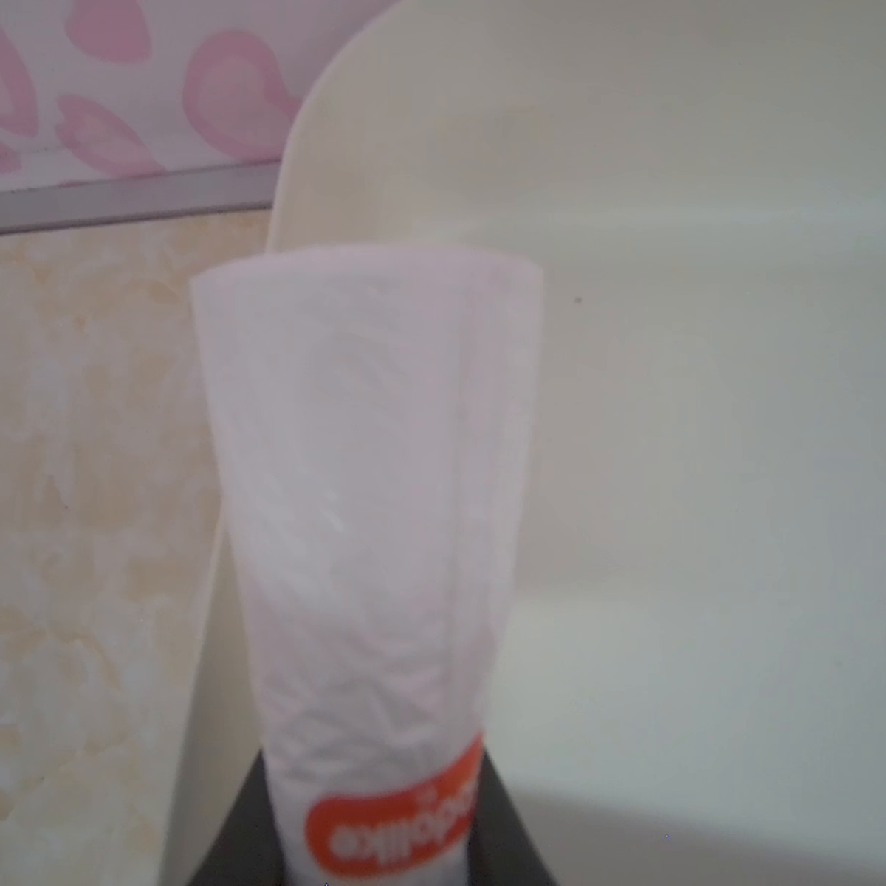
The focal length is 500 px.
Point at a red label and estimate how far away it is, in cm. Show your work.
Pixel: (371, 835)
Edges: (313, 855), (476, 789)
Apparent size = √((476 − 313)² + (855 − 789)²) = 176 px
Actual size ≈ 2.1 cm
Depth = focal length × actual size / apparent size = 500 × 2.1 / 176 = 6.0 cm
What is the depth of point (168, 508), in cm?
19.1
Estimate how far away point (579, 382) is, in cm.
15.9
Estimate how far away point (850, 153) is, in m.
0.132
